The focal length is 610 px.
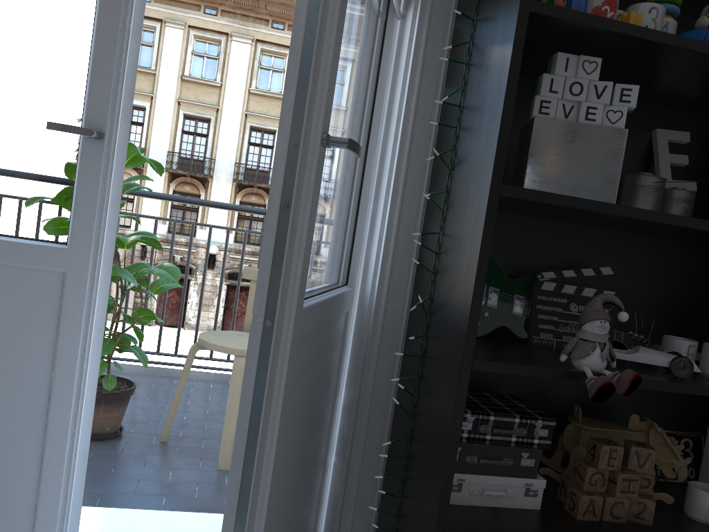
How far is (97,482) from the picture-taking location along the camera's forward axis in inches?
78.8

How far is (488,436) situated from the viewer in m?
1.18

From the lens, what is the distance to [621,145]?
3.61 ft

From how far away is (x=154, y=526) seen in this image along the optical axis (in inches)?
67.9

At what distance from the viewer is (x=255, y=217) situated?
23.6 m

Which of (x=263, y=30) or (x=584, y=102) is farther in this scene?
(x=263, y=30)

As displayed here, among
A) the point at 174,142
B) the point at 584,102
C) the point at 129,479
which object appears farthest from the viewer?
the point at 174,142

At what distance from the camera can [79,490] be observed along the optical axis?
1.49 m

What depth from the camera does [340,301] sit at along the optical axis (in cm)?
133

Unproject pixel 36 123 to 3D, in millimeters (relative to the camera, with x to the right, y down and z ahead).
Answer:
(-712, -330, 1374)

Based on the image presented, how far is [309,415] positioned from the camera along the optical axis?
3.94 ft

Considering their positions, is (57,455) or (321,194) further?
(57,455)

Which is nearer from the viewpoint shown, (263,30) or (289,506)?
(289,506)

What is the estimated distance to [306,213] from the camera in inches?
36.1

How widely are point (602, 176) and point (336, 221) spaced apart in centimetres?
50

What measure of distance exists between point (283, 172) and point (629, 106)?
2.10ft

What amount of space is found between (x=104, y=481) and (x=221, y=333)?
75 cm

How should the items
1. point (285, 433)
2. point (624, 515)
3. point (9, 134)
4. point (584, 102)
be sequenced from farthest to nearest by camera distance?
point (9, 134) > point (624, 515) > point (584, 102) > point (285, 433)

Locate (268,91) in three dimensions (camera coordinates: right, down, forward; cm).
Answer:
(-324, -673, 2307)

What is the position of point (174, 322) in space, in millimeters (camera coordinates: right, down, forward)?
(-6793, 1943, 23215)

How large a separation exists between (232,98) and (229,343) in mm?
21860

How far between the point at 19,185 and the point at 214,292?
22377 millimetres

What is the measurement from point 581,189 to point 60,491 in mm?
1324
